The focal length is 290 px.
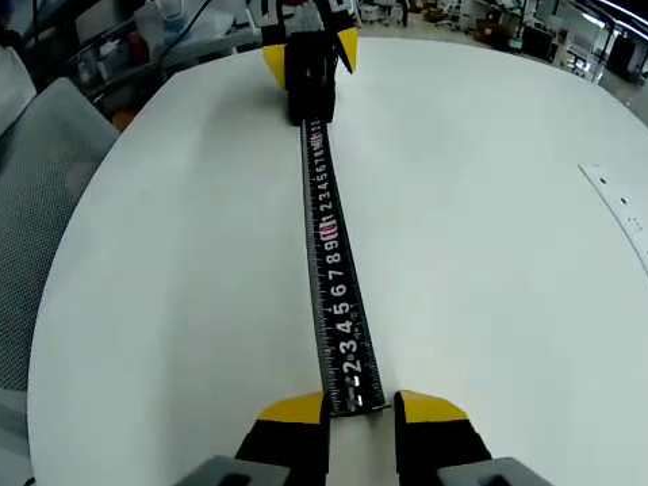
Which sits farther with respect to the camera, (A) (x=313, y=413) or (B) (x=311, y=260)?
(B) (x=311, y=260)

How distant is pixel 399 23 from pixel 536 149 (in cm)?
465.6

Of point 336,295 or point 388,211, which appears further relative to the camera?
point 388,211

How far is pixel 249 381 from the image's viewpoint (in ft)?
0.43

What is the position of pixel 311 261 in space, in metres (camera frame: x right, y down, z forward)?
(-0.007, 0.010, 0.158)

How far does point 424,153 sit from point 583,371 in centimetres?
20.8

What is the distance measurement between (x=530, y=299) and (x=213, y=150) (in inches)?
11.37

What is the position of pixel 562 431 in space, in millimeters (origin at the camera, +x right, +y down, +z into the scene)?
(127, 105, 90)

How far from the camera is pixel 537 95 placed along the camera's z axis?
324 millimetres

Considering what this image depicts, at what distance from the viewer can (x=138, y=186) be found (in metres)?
0.24

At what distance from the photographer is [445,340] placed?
13.5cm

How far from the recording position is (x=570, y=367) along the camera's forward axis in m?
0.11

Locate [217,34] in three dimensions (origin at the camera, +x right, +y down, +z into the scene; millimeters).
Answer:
(-421, -754, 790)

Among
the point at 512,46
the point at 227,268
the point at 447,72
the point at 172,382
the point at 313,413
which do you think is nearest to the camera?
the point at 313,413

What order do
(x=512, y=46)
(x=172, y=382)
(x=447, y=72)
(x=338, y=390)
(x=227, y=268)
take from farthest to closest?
(x=512, y=46)
(x=447, y=72)
(x=227, y=268)
(x=172, y=382)
(x=338, y=390)

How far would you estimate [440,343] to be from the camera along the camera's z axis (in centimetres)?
13.5

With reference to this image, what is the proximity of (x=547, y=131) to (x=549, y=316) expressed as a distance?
259mm

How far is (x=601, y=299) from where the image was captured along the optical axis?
0.13 meters

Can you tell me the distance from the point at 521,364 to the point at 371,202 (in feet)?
0.47

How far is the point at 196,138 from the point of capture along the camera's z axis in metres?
0.27

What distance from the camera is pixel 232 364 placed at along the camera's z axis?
13.8 cm

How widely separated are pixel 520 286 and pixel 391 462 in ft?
0.42

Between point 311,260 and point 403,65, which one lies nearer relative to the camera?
point 311,260
